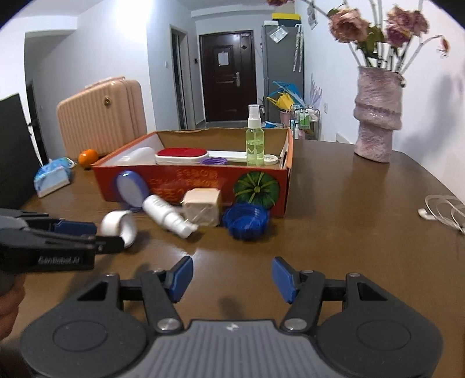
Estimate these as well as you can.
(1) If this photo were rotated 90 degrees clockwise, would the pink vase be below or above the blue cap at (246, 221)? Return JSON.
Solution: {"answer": "below"}
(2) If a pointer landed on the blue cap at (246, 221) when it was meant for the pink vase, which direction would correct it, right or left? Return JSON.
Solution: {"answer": "right"}
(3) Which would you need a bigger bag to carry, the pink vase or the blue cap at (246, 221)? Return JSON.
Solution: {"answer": "the pink vase"}
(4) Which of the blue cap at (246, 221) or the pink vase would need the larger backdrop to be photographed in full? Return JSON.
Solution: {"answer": "the pink vase"}
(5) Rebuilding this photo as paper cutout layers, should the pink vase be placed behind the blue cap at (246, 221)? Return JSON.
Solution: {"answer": "yes"}
